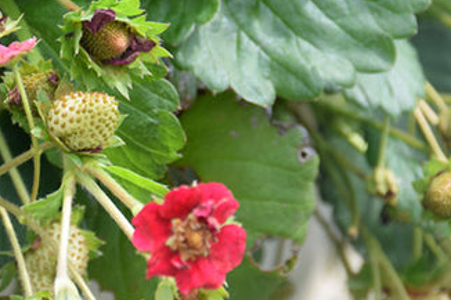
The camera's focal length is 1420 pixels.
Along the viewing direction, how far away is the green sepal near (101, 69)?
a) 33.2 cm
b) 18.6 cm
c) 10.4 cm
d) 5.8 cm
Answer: a
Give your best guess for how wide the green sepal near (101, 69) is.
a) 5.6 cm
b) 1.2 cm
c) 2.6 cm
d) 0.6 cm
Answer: c
